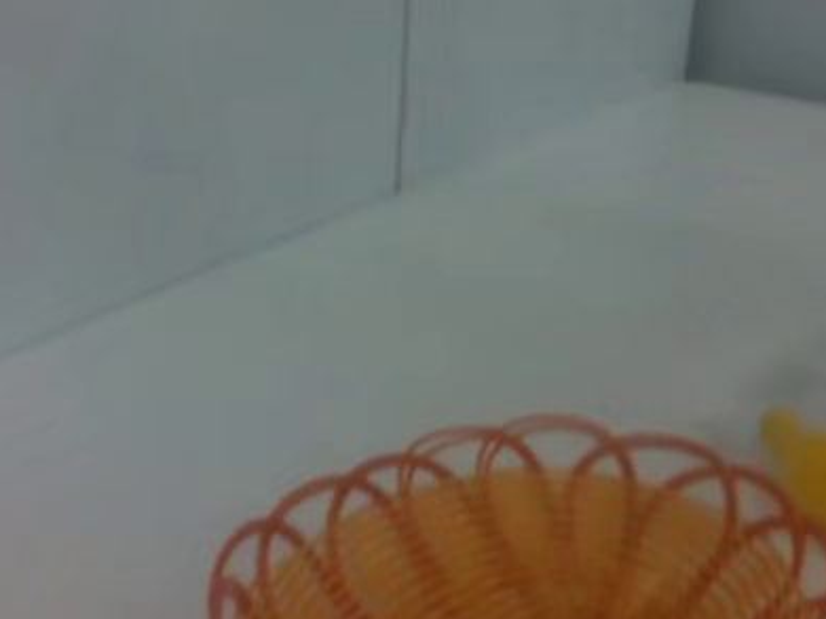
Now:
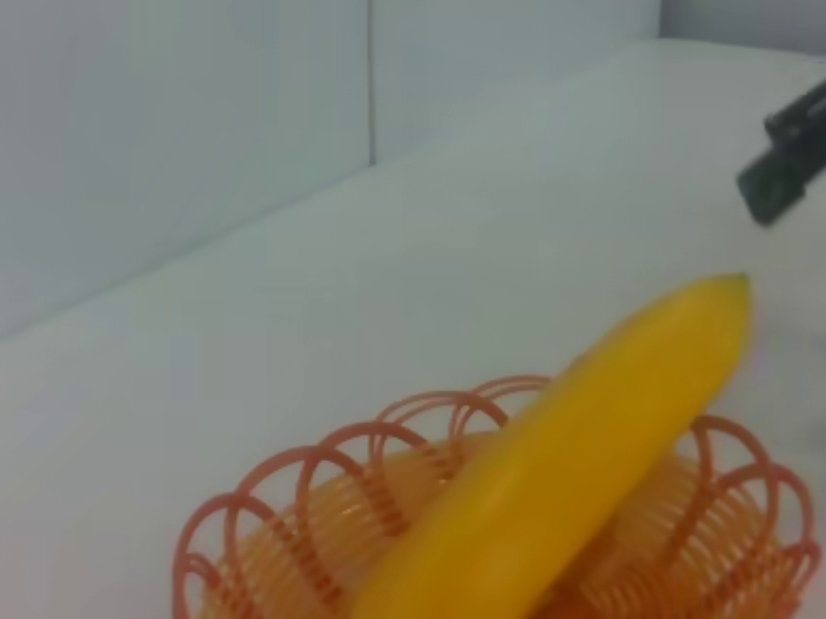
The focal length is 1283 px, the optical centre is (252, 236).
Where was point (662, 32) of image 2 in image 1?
[689, 77]
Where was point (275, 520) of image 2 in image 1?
[306, 547]
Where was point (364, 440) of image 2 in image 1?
[393, 471]
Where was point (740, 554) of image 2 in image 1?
[763, 603]
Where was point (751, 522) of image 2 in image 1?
[775, 572]
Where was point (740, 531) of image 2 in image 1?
[764, 580]
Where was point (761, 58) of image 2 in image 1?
[787, 107]
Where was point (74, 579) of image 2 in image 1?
[96, 591]
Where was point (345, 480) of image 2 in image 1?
[374, 510]
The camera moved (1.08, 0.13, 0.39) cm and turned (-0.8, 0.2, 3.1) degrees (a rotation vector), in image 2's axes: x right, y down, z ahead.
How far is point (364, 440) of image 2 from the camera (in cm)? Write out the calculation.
In image 1: (393, 471)
Lens distortion: small
With the camera's turn undone = (393, 471) rotated by (0.8, -0.2, -3.1) degrees = (400, 445)
Disparity in x = 400 − 364 = 36 px
Pixels from centre = 400 − 252 = 148 px
Depth = (focal length × move right − pixels from centre × move ahead) ÷ disparity = (1283 × 1.08 − 148 × 0.39) ÷ 36 = (1385.64 − 57.72) ÷ 36 = 1327.92 ÷ 36 = 36.9 cm
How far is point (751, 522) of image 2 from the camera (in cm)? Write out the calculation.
In image 1: (775, 572)
Lens distortion: small
With the camera's turn undone = (775, 572) rotated by (0.8, -0.2, -3.1) degrees = (785, 524)
Disparity in x = 785 − 751 = 34 px
Pixels from centre = 785 − 252 = 533 px
Depth = (focal length × move right − pixels from centre × move ahead) ÷ disparity = (1283 × 1.08 − 533 × 0.39) ÷ 34 = (1385.64 − 207.87) ÷ 34 = 1177.77 ÷ 34 = 34.6 cm
